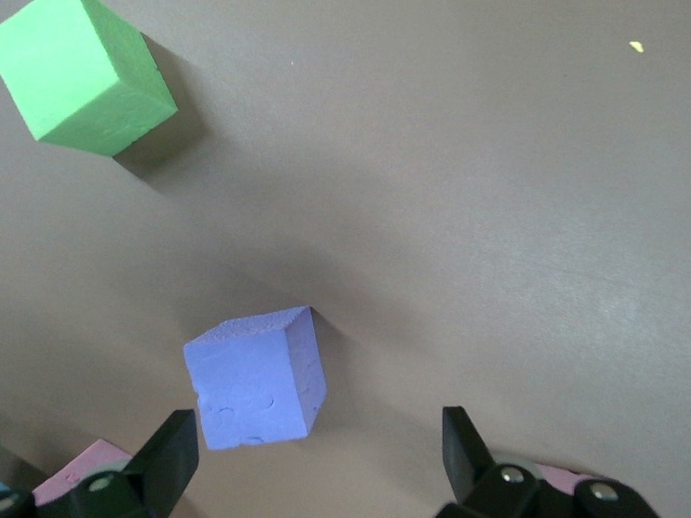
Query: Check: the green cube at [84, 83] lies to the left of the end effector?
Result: yep
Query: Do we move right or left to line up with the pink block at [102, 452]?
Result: left
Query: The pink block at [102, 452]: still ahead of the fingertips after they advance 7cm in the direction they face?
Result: yep
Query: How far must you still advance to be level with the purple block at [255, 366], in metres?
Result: ~0.056m
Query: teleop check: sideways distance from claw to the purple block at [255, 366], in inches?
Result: left 1.5in
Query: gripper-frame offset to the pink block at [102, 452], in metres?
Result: left 0.161m, down 0.090m, forward 0.119m
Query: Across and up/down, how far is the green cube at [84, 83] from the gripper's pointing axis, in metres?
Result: left 0.125m, up 0.145m
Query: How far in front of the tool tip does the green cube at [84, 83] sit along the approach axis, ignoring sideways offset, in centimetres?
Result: ~6.8cm
